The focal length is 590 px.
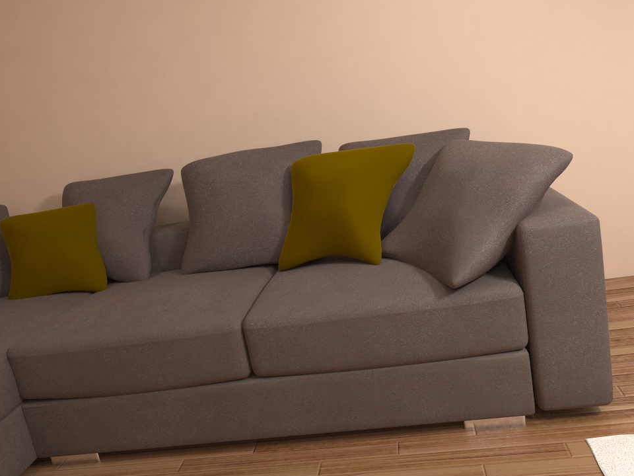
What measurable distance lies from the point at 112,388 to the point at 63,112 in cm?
201

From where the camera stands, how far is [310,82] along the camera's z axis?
336cm

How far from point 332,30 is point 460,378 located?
6.78ft

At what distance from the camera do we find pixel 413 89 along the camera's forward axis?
3.29 m

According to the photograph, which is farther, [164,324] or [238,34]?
[238,34]

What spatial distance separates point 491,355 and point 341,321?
549 millimetres

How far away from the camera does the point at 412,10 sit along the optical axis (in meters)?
3.19

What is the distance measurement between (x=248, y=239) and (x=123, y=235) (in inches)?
29.2

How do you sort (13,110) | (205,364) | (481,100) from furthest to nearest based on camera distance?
1. (13,110)
2. (481,100)
3. (205,364)

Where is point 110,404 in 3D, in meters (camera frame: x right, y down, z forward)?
(-0.83, 0.67, 2.34)

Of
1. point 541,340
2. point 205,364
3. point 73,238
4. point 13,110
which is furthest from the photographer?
point 13,110

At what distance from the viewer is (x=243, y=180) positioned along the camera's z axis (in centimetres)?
289

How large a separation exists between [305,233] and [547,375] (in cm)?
115

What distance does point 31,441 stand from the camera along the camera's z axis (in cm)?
243

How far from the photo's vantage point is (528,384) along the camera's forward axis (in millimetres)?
2096

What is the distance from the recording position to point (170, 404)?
231cm

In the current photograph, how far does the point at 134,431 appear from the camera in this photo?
2.36m

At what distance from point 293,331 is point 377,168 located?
818 mm

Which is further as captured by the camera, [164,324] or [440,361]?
[164,324]

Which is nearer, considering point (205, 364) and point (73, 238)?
point (205, 364)

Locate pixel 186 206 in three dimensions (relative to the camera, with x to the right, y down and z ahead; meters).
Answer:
(-0.81, -0.20, 3.63)

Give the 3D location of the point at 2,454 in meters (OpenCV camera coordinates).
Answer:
(-1.22, 0.84, 2.27)

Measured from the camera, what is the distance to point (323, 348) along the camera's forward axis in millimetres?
2153
